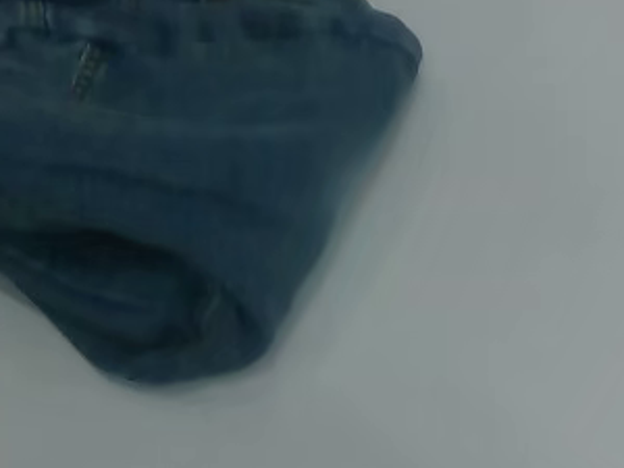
Measure the straight-line distance from the surface at (598,134) to the surface at (362,213).
A: 120.9 centimeters
B: 28.3 centimeters
C: 13.7 centimeters
D: 58.5 centimeters
C: 13.7 centimeters

What is the distance between the camera and the surface at (362,213)?
A: 23.5 centimeters
B: 38.0 centimeters
C: 14.5 centimeters
D: 61.5 centimeters
D: 61.5 centimeters

How far into the scene is the surface at (487,348), counting from the camera?
A: 56.4 centimeters
B: 80.2 centimeters
A: 56.4 centimeters

